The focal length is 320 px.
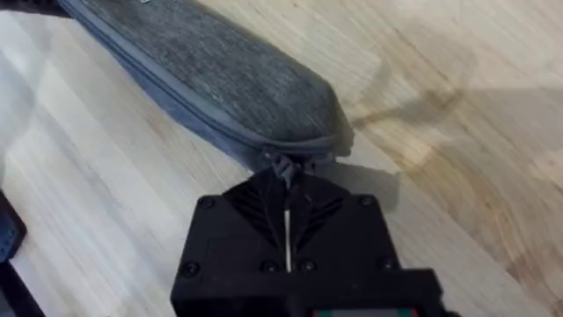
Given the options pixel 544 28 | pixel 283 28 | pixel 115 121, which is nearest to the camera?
pixel 544 28

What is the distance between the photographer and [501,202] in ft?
0.673

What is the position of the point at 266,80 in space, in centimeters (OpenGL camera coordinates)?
(-1.2, 5.0, -21.8)

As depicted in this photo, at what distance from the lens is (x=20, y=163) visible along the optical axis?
39.6 cm

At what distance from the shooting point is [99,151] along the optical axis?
0.340m

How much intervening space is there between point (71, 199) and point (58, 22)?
19.3cm

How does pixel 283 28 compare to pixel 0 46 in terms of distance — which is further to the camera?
pixel 0 46

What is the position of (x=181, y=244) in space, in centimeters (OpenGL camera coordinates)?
(-10.0, -8.8, -31.2)

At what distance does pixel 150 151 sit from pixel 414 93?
24.1cm

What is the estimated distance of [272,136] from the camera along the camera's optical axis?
7.94 inches

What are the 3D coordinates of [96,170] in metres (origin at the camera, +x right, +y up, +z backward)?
(-0.203, -0.018, -0.345)

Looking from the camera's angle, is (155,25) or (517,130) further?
(155,25)

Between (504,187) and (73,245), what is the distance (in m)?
0.431

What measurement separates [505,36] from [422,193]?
10.9 centimetres

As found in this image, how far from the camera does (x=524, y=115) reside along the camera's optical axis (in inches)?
7.69

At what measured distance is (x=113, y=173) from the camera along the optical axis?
336 mm

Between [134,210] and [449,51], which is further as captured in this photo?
[134,210]

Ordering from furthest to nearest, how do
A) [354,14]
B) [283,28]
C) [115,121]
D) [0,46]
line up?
[0,46], [115,121], [283,28], [354,14]

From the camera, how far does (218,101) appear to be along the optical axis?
0.201 metres

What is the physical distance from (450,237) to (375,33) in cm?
14.9

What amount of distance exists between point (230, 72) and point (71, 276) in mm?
341

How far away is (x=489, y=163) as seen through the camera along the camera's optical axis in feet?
0.674

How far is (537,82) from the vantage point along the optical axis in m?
0.191
